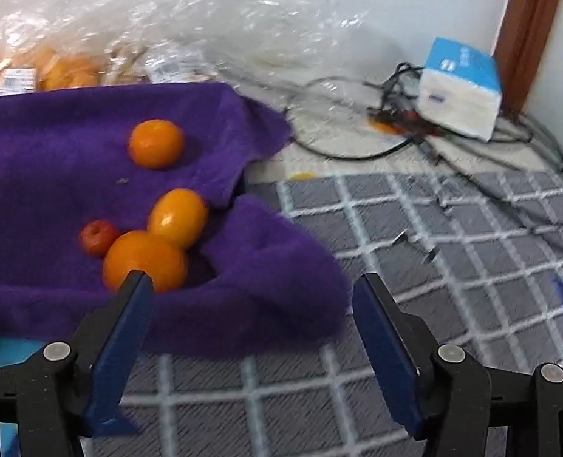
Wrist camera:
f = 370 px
Of the spot at 187,184 and the spot at 520,159, which sits deeper in the scene? -> The spot at 520,159.
Need depth of the spot at 203,32 from the camera. I need it in cm. -> 32.4cm.
Tell me the distance between the camera and the spot at 237,159. I need it in cm. -> 23.9cm.
camera to the spot at 314,60 distance pls
I need it in cm. -> 36.5cm.
Distance of the spot at 23,134 relative to the spot at 203,32? I need it in cm. -> 20.0cm.
Is the spot at 120,359 out past 10cm from the camera? -> No.
